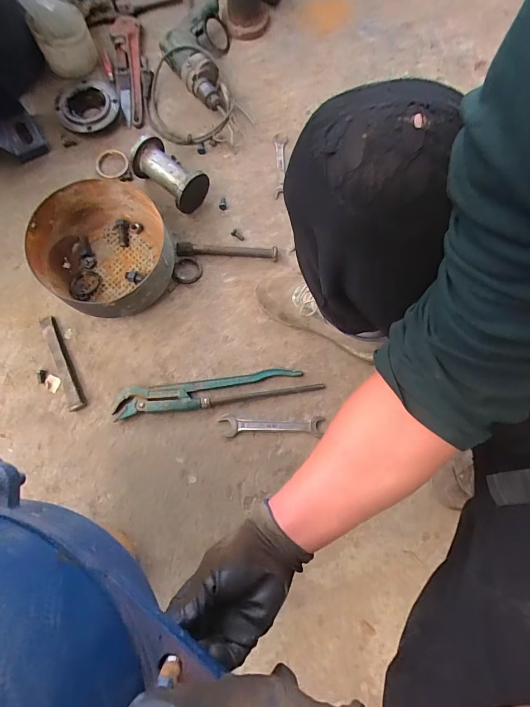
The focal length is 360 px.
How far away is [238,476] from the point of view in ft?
2.317

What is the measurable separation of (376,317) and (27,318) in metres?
0.732

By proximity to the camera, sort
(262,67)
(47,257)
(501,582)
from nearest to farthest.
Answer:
(501,582) → (47,257) → (262,67)

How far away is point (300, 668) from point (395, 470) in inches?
21.24

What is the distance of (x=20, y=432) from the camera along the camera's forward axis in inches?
27.78

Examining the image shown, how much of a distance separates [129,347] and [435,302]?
24.62 inches

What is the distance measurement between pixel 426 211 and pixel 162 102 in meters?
0.878

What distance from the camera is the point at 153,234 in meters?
0.789

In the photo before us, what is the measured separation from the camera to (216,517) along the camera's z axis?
27.02 inches

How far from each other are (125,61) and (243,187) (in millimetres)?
426

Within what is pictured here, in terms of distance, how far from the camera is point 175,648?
0.308 meters

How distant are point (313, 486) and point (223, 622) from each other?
0.557 ft

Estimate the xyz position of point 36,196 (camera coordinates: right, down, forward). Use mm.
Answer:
(-502, -345, 795)

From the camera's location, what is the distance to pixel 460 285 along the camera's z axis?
246 millimetres

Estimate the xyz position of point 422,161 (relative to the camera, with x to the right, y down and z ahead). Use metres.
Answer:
(0.103, -0.125, 0.236)

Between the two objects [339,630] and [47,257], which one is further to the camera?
[47,257]

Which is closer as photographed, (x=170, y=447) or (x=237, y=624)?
(x=237, y=624)

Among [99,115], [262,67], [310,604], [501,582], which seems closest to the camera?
[501,582]

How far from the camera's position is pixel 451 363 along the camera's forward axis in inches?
11.15

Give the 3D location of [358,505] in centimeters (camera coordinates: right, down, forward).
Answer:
(9.2, 14.9, 35.6)

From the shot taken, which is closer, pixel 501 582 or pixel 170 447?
pixel 501 582

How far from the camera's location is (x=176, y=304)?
2.504 ft

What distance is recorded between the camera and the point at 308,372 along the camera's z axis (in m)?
0.751
